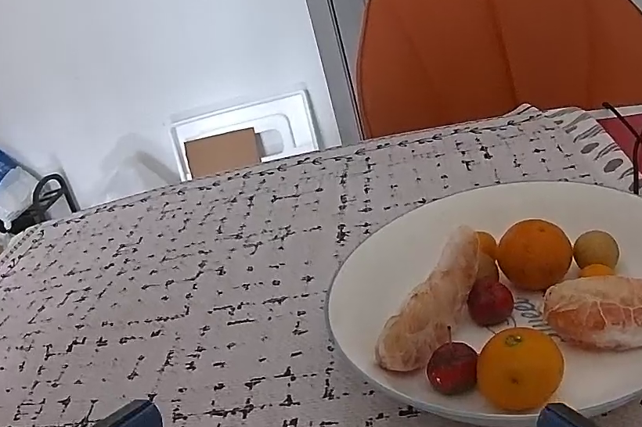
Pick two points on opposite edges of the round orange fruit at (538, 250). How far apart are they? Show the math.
Real size ≈ 4.0 cm
Endpoints: (510, 279), (560, 229)
Size in pixels = √((560 - 510)² + (279 - 229)²) = 71 px
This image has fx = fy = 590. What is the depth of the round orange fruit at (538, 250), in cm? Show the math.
Depth = focal length · real size / size in pixels = 590 · 4.0 / 71 = 33.2 cm
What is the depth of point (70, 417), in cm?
32.8
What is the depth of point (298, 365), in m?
0.324
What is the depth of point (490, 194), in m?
0.369
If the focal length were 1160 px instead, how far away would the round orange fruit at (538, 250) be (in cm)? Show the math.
Depth = focal length · real size / size in pixels = 1160 · 4.0 / 71 = 65.4 cm
